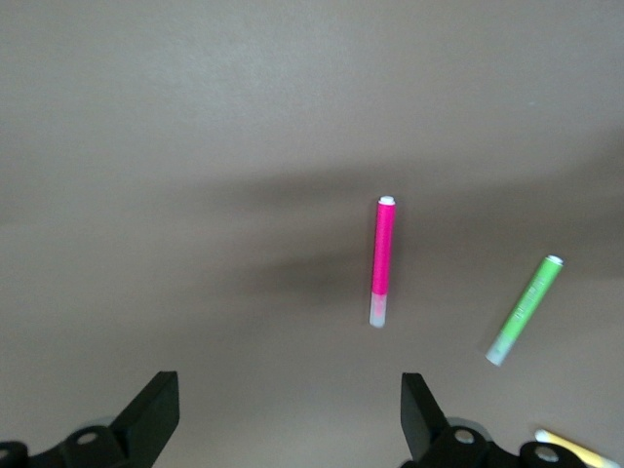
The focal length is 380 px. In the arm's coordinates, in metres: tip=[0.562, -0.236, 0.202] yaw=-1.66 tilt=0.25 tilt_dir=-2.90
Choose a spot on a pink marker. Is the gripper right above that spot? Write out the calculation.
Pink marker: pixel (386, 202)
Spot straight below the gripper: (285, 235)
Gap right in the image ≈ 0.094 m
Gap up in the image ≈ 0.030 m
Image right, in the arm's axes = (cos(yaw), sin(yaw)) = (cos(-1.66), sin(-1.66)) = (-0.089, -0.996)
Image up, in the arm's axes = (-sin(yaw), cos(yaw)) = (0.996, -0.089)
Move = gap right · image right + gap up · image up = 0.094 · (-0.089, -0.996) + 0.030 · (0.996, -0.089) = (0.022, -0.096) m
Target = tip + move = (0.562, -0.236) + (0.022, -0.096) = (0.584, -0.332) m
Length of the move = √(0.022² + (-0.096)²) = 0.098 m
Lined up (within 0.02 m)? 0.098 ≥ 0.02, so no
